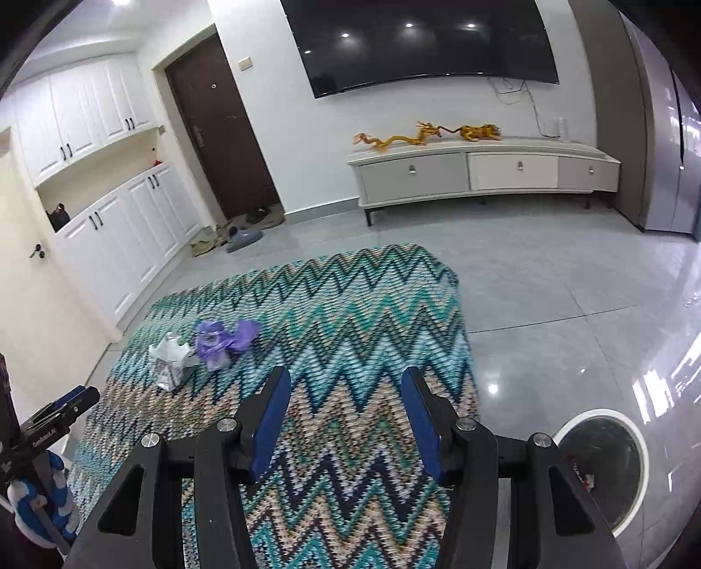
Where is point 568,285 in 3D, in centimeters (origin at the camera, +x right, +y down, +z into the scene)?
(90.2, -7.8, 81.5)

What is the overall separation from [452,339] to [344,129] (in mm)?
1600

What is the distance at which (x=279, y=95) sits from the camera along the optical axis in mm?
1274

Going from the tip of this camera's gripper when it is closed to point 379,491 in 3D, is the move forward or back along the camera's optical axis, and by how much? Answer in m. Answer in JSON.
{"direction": "forward", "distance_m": 0.036}

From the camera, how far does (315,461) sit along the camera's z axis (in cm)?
19.6

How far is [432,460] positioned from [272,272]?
0.411 meters

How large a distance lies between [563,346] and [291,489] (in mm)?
880

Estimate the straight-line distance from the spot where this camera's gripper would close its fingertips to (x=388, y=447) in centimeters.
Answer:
10.2

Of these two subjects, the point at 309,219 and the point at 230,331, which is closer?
the point at 230,331

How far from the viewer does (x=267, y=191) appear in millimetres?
2348

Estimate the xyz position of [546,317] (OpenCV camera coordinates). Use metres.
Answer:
(0.699, 0.046, 0.752)

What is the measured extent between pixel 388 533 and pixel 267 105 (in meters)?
1.945

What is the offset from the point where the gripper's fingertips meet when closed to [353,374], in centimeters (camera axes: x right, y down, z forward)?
(0.6, 3.0, 12.2)

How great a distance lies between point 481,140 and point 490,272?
827 millimetres

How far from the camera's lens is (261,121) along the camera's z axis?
4.628 feet

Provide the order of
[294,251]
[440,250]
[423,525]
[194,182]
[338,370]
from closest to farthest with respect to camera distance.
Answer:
1. [423,525]
2. [338,370]
3. [440,250]
4. [294,251]
5. [194,182]

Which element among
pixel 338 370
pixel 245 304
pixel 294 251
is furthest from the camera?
pixel 294 251

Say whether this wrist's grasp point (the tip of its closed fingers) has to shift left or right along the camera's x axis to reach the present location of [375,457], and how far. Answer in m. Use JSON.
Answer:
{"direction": "right", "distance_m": 0.022}

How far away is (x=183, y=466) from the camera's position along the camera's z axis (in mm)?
62

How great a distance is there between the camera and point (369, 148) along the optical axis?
54.98 inches

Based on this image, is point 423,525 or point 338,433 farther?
point 338,433

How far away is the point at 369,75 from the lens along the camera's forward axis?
110.4cm

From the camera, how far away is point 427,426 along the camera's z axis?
3.22 inches

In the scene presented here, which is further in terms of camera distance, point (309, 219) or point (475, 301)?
point (309, 219)

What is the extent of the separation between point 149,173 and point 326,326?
8.307 ft

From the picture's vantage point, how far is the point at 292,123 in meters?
1.407

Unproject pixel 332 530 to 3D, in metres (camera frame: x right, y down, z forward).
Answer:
(-0.010, 0.167, 0.148)
